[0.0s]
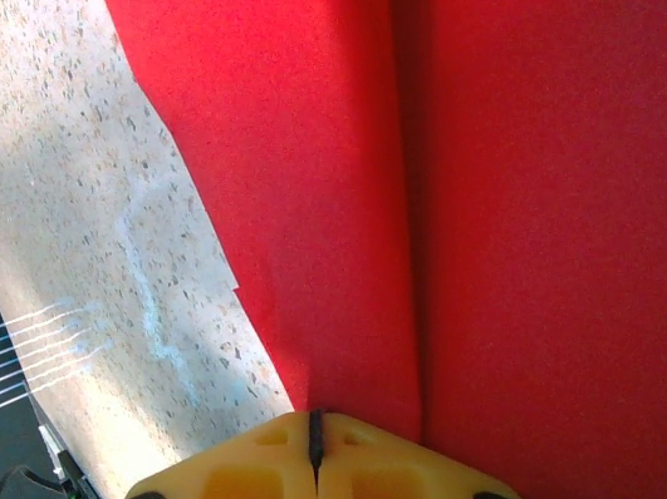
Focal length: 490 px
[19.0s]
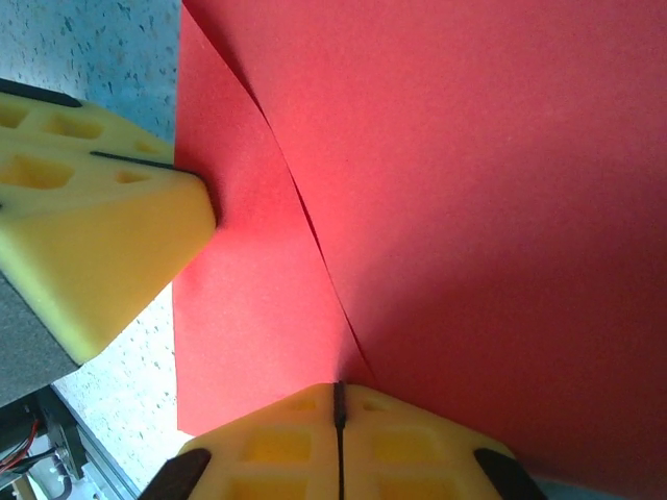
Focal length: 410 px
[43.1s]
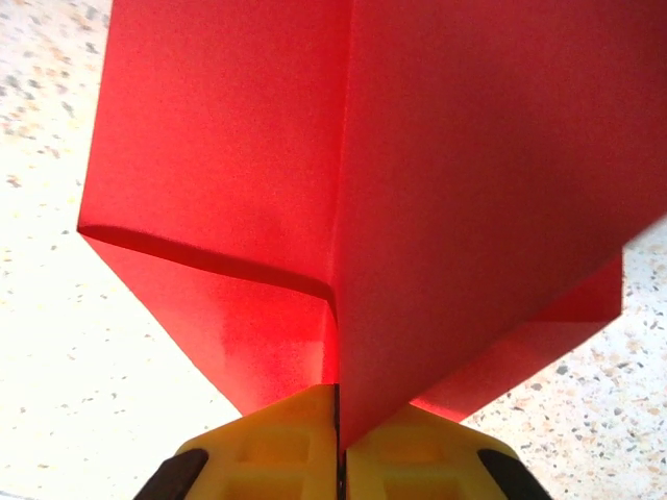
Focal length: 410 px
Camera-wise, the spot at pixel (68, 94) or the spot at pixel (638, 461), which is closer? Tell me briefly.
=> The spot at pixel (68, 94), by the look of it.
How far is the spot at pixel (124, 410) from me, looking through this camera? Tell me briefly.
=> Depth: 16.6 centimeters.
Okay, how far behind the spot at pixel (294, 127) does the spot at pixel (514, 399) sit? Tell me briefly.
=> Looks like 4.8 centimeters.
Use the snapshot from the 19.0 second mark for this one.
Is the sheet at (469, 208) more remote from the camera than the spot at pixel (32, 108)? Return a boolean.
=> False
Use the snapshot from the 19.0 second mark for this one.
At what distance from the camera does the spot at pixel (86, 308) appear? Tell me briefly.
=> Maybe 7.1 centimeters.
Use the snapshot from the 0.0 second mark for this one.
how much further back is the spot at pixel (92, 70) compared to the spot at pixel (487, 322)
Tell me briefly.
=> Close to 6.9 centimeters.
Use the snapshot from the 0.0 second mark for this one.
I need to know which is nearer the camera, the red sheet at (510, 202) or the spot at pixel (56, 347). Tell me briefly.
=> The red sheet at (510, 202) is in front.
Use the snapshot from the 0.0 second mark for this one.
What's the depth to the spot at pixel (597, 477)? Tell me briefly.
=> Roughly 5.7 centimeters.
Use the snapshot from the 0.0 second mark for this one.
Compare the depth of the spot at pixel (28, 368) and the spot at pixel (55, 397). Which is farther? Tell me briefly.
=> I think the spot at pixel (28, 368).
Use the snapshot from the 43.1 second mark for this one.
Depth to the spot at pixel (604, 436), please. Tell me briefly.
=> I'd estimate 14.5 centimeters.
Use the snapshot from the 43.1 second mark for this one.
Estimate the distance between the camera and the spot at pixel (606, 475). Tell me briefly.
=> Looks like 15.5 centimeters.
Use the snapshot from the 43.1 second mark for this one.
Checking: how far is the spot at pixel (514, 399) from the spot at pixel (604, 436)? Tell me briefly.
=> Looks like 3.7 centimeters.
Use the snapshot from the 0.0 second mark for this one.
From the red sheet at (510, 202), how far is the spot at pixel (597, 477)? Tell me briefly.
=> About 3.3 centimeters, straight-line.
